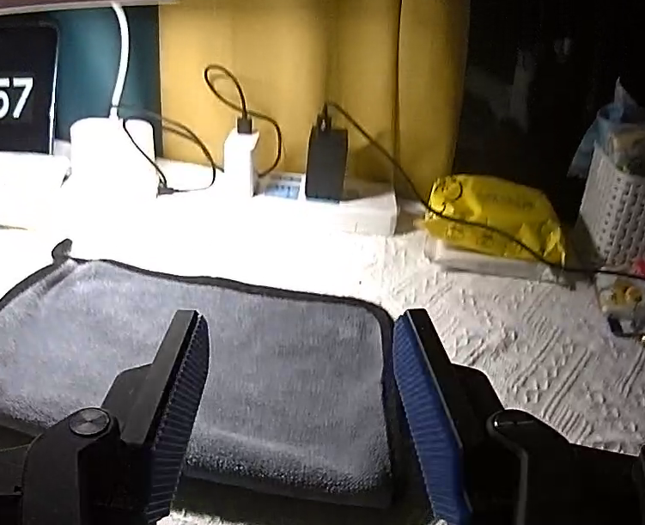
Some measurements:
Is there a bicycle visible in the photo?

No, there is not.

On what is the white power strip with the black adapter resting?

It is resting on the white textured cloth that covers the surface.

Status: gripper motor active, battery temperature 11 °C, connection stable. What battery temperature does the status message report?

11 °C

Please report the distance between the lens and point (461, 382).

About 9.5 centimetres.

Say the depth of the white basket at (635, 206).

About 44.2 centimetres.

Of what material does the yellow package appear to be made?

Shiny flexible plastic

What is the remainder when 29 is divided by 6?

The remainder is 5.

